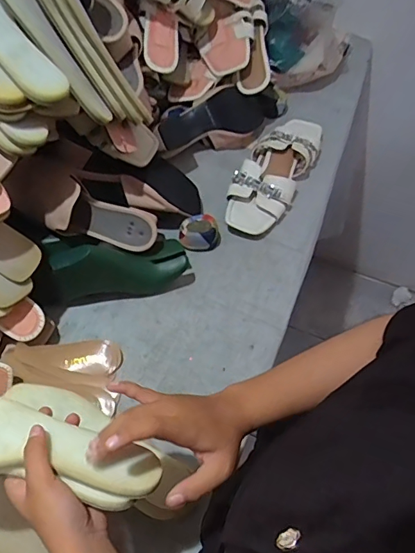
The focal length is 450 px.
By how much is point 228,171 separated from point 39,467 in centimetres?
59.9

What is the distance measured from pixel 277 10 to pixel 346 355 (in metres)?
0.65

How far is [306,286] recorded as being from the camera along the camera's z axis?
1.63 m

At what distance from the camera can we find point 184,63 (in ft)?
2.70

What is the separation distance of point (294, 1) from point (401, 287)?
41.47 inches

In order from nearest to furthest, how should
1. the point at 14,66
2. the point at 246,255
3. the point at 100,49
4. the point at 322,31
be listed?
the point at 14,66
the point at 100,49
the point at 246,255
the point at 322,31

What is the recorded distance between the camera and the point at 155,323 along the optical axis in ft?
2.19

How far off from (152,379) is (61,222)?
251mm

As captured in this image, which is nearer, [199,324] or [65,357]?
[65,357]

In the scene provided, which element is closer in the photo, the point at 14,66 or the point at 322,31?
the point at 14,66

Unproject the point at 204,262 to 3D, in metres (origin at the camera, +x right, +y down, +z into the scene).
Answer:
(-0.007, -0.020, 0.727)

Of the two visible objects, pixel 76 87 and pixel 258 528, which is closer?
pixel 258 528

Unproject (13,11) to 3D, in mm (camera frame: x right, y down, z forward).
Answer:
(-213, -287, 508)

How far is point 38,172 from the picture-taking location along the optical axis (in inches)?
25.53

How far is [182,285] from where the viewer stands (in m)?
0.71

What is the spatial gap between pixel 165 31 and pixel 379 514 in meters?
0.75

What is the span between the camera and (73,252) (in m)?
0.60

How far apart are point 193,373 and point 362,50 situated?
777 mm

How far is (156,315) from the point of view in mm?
673

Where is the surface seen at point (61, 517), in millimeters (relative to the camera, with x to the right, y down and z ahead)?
(-114, 189, 325)

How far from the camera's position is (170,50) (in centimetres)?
74.1

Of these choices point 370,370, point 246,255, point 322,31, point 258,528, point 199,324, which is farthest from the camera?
point 322,31

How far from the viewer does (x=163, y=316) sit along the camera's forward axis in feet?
2.21
